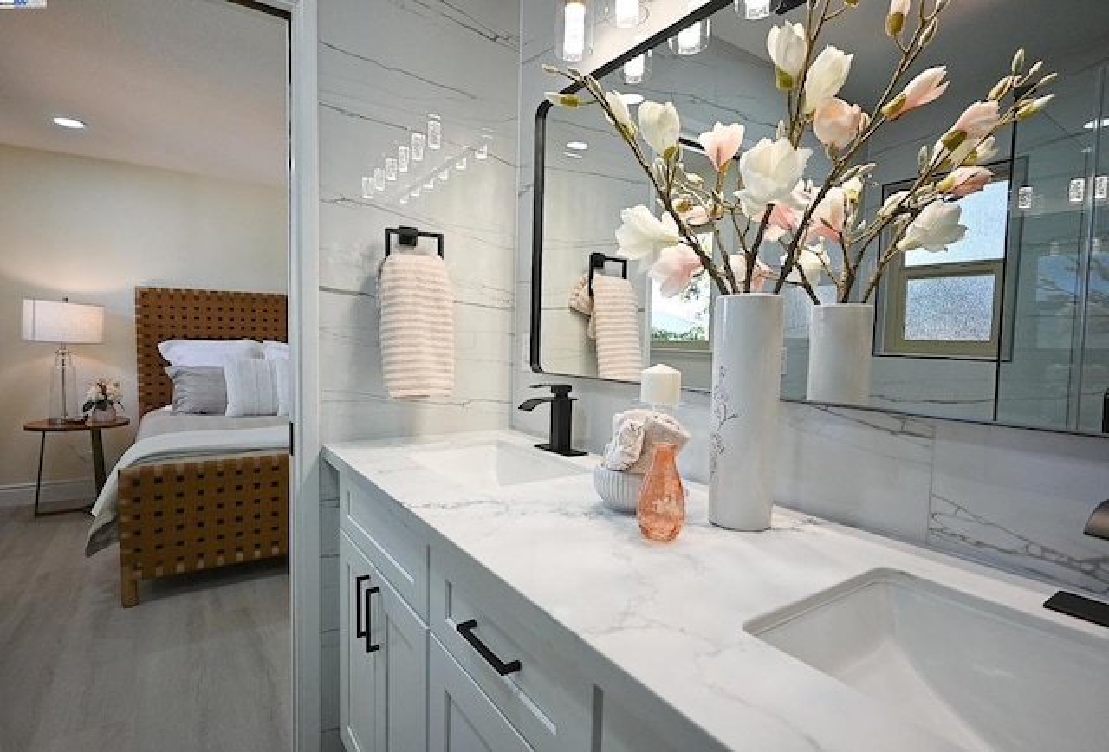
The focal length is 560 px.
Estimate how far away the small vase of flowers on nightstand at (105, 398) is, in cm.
380.5
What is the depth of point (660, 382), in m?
1.117
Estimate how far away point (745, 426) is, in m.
0.879
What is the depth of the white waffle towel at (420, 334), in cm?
153.7
